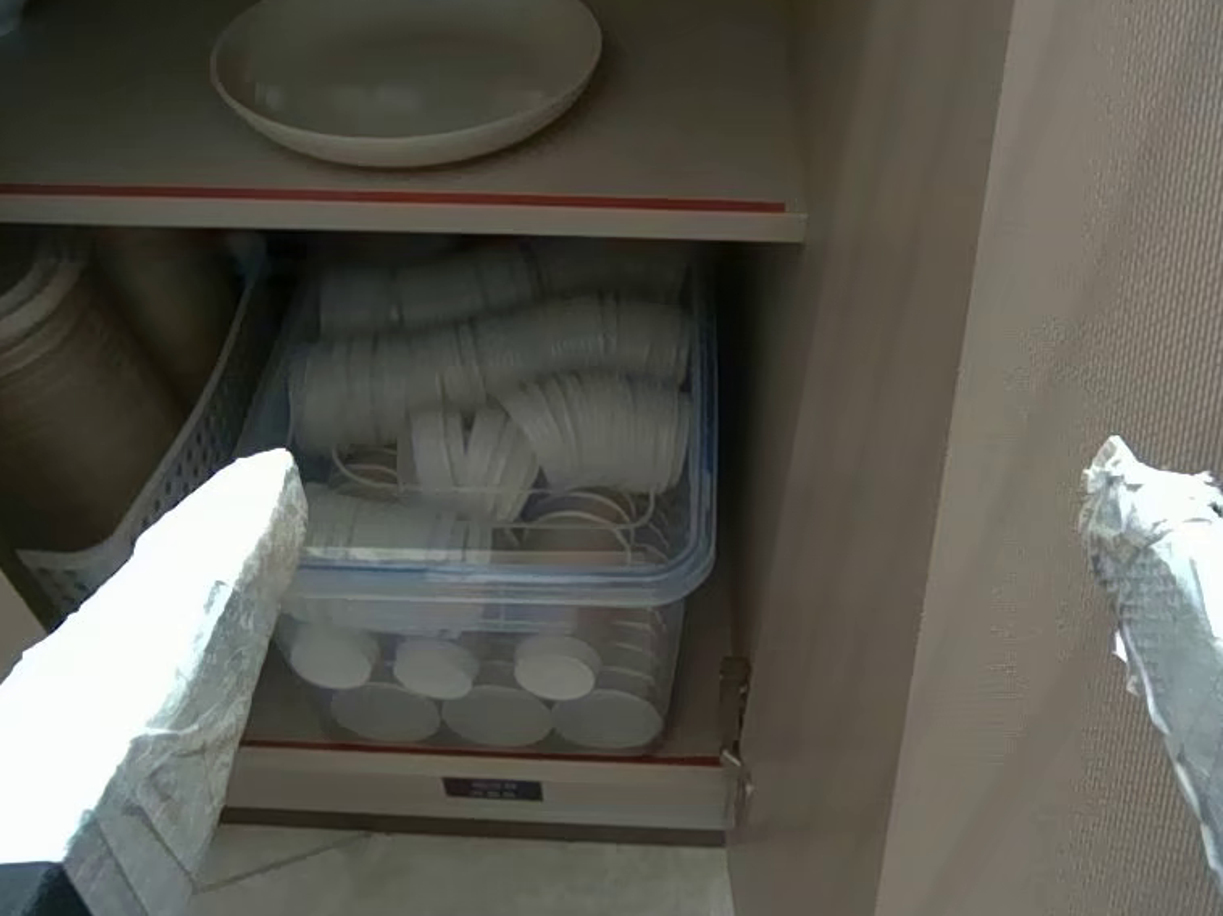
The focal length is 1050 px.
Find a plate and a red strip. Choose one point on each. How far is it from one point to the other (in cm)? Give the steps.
Plate: pixel (397, 63), depth ~ 59.7 cm
Red strip: pixel (183, 192), depth ~ 50.7 cm
Offset in the image plane ~ 13.5 cm
Depth offset = 59.7 - 50.7 = 9.0 cm
Total distance = sqrt(offset in the image plane**2 + depth offset**2) = sqrt(13.5**2 + 9.0**2) = 16.2 cm
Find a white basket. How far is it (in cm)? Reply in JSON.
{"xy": [68, 571], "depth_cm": 64.2}
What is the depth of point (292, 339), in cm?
74.3
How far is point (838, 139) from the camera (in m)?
0.372
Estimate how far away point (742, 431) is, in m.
0.657
